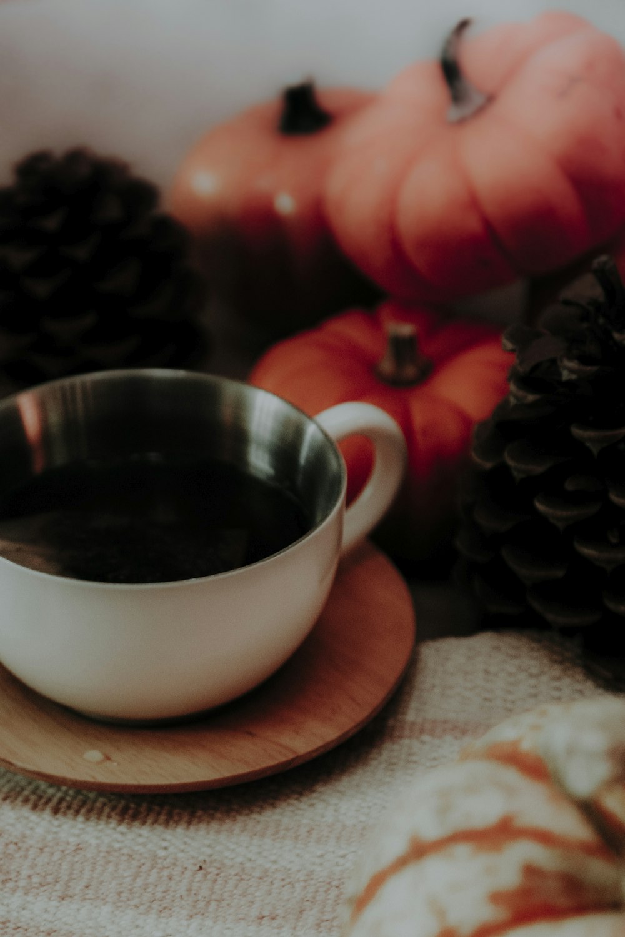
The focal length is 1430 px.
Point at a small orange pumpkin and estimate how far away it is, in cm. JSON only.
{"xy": [405, 387], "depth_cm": 45.2}
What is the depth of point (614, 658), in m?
0.387
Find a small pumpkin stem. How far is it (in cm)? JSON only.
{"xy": [458, 80], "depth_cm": 44.5}
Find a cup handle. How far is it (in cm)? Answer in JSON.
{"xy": [382, 463], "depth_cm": 40.1}
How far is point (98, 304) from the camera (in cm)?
46.6
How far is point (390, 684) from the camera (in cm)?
37.6
